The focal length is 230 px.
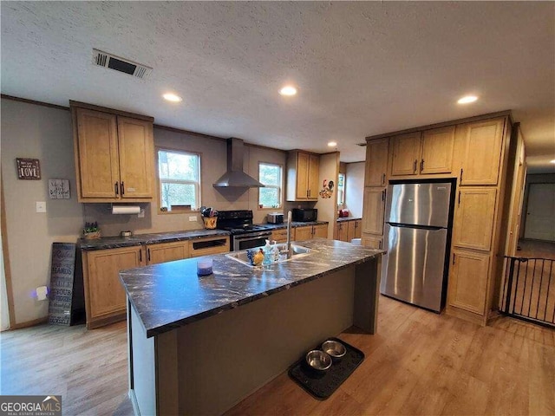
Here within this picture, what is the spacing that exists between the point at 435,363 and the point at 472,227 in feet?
5.24

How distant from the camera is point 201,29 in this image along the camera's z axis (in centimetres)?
132

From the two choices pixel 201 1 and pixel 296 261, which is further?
pixel 296 261

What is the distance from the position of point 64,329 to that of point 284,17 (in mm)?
3527

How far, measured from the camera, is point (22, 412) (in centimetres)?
156

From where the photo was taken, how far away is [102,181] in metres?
2.62

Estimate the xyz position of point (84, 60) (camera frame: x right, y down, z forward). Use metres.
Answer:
(-1.40, -1.07, 1.65)

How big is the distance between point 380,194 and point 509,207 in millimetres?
1479

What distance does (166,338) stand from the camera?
1.08 meters

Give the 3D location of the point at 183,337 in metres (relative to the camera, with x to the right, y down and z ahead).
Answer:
(-0.55, 0.75, 1.33)

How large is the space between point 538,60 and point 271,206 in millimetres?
3942

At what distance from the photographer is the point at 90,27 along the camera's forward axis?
1.32 m

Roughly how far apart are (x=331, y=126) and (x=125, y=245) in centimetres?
297

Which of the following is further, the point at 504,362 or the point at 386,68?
the point at 504,362

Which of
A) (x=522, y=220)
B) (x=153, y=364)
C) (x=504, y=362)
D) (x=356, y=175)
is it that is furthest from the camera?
(x=522, y=220)

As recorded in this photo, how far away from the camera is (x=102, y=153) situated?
2.59 m

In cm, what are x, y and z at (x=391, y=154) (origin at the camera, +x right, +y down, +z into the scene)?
(168, -78, 336)

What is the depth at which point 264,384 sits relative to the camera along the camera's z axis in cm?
180

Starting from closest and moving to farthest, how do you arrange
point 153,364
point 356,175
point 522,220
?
point 153,364
point 356,175
point 522,220

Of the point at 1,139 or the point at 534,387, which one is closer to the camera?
the point at 534,387

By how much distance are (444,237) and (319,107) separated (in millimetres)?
2190

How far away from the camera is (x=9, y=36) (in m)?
1.40

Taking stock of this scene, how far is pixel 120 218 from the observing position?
120 inches
